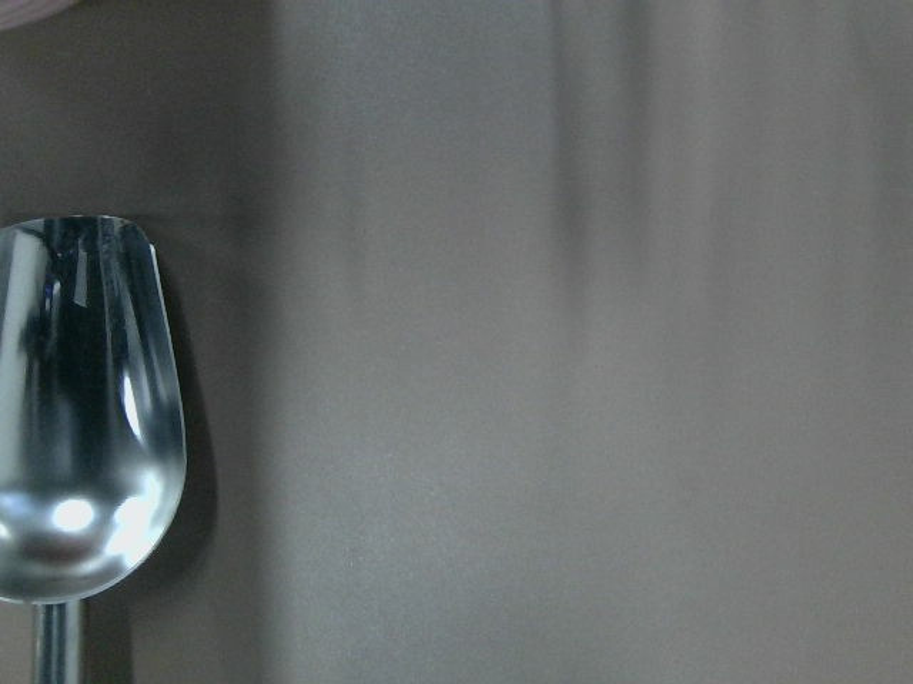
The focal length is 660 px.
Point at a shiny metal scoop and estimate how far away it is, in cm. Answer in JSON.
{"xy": [79, 413], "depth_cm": 25.4}
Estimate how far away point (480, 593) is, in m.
0.300
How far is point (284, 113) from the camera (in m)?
0.274
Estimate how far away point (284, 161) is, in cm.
27.6
